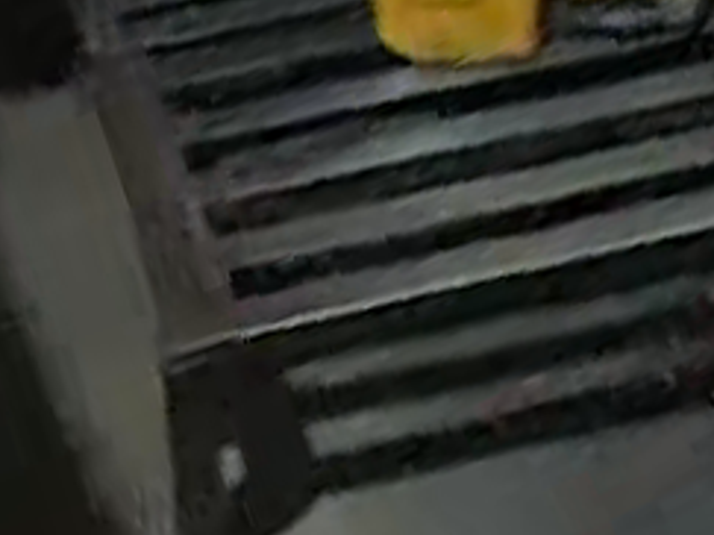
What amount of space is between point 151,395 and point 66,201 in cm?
14.6

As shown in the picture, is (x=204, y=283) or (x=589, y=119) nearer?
(x=204, y=283)

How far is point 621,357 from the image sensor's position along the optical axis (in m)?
1.315

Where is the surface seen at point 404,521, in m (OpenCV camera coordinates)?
(0.031, 0.172, 1.326)

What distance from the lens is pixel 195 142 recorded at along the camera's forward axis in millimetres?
1214

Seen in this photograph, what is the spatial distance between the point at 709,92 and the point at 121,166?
38.4 centimetres

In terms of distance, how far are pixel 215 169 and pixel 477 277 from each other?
17.5cm

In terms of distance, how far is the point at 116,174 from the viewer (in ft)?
3.983

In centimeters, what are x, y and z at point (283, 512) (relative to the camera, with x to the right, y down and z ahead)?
(-5.0, 16.5, 130.4)

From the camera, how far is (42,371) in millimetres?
1228

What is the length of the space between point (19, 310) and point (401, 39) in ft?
1.010

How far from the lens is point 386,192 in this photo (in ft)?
4.066

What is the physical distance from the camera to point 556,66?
1.296m

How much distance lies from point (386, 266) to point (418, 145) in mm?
94

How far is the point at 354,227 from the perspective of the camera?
1220 mm

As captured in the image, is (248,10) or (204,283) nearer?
(204,283)

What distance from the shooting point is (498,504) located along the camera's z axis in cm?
133.0

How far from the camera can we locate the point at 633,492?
4.393 feet

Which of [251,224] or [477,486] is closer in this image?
[251,224]

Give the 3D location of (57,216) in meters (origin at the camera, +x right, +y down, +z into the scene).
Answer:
(-0.189, -0.032, 1.207)
